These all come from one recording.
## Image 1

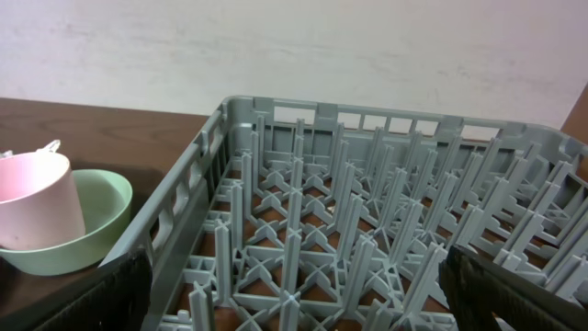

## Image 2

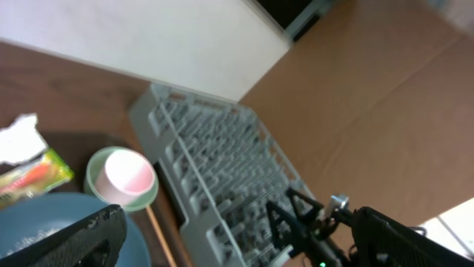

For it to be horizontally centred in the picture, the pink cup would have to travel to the right.
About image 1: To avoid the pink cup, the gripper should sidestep right.
